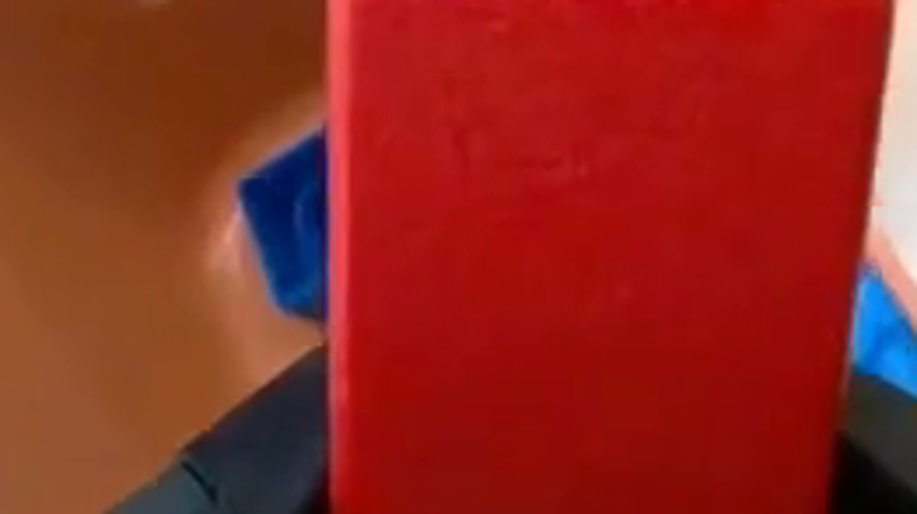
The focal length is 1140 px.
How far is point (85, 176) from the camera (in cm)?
23.5
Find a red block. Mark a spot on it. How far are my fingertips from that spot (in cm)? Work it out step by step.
Where the fingertips would meet: at (549, 372), depth ≈ 11.0 cm
Red block: at (610, 89), depth ≈ 6.4 cm
Forward = object depth − fingertip depth = 6.4 − 11.0 = -4.6 cm
Right of the fingertips ≈ -0.1 cm
Down from the fingertips ≈ -2.4 cm
Straight-line distance = √(forward² + right² + down²) = √((-4.6)² + (-0.1)² + (-2.4)²) = 5.2 cm
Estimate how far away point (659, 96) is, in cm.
6.4
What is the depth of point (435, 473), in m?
0.070
